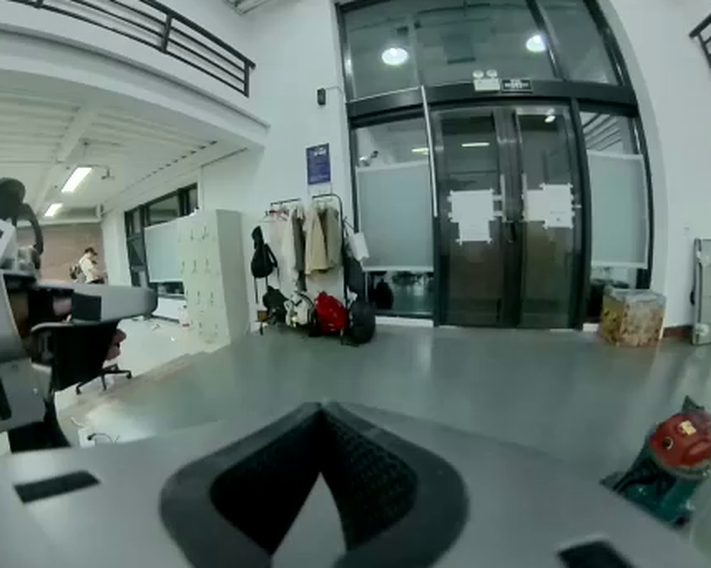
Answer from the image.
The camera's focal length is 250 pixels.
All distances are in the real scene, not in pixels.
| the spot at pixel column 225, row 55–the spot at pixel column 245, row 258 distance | 2.73 metres |
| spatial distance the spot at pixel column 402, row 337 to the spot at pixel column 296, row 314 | 1.16 metres |
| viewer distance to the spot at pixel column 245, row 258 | 3.13 metres |
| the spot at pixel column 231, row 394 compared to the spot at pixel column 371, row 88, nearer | The spot at pixel column 231, row 394 |
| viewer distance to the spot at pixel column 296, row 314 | 2.66 metres |
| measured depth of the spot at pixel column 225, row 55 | 2.20 metres |
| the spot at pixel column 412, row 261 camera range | 2.88 metres |
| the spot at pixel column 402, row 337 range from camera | 2.60 metres |
